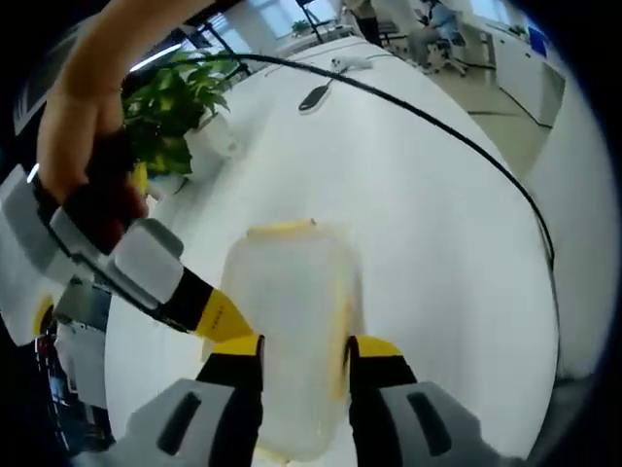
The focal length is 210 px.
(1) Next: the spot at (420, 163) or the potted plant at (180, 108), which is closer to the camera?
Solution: the spot at (420, 163)
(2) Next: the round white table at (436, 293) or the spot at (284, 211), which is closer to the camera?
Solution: the round white table at (436, 293)
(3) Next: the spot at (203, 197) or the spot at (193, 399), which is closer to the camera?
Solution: the spot at (193, 399)
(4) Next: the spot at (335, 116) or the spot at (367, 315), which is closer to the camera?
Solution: the spot at (367, 315)
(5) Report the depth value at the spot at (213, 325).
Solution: 85 millimetres
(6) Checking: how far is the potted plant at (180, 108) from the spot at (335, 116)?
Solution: 306 millimetres
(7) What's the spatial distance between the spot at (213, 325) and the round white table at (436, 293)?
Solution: 173 millimetres
